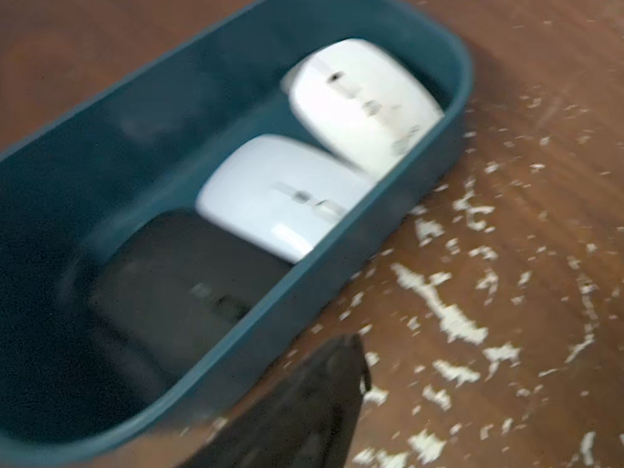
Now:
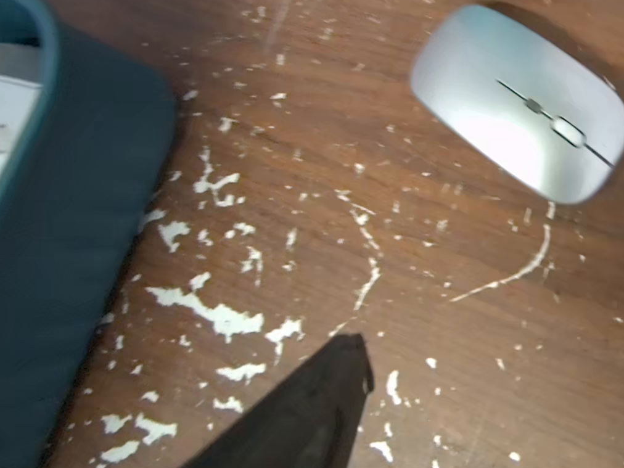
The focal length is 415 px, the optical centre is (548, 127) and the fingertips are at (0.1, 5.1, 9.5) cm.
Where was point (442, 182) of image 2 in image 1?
out of view
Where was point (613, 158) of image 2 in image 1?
out of view
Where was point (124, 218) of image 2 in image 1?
[410, 203]
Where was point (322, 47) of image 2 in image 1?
[578, 146]
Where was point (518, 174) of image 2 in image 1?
out of view
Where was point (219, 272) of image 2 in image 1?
[458, 279]
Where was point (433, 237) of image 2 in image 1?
out of view
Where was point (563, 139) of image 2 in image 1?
out of view
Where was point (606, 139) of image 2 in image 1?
out of view
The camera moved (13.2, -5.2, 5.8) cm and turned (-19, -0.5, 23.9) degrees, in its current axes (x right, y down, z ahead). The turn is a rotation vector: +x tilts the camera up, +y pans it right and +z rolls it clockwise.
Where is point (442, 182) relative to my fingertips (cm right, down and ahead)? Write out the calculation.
Match in image 1: out of view, so can't triangulate
Depth by eye ≈ 20.2 cm
Right of the camera ≈ -5.2 cm
Down from the camera ≈ 2.5 cm
From the fingertips = (right, down, depth) − fingertips = (-5.2, 2.5, 20.2) − (0.1, 5.1, 9.5) = (-5.3, -2.6, 10.7) cm
Between the fingers? no
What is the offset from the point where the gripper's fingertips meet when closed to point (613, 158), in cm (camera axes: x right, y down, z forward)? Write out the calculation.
Match in image 1: out of view, so can't triangulate
Depth by eye ≈ 18.1 cm
Right of the camera ≈ 2.9 cm
Down from the camera ≈ 1.2 cm
From the fingertips = (right, down, depth) − fingertips = (2.9, 1.2, 18.1) − (0.1, 5.1, 9.5) = (2.8, -3.9, 8.6) cm
Between the fingers? no
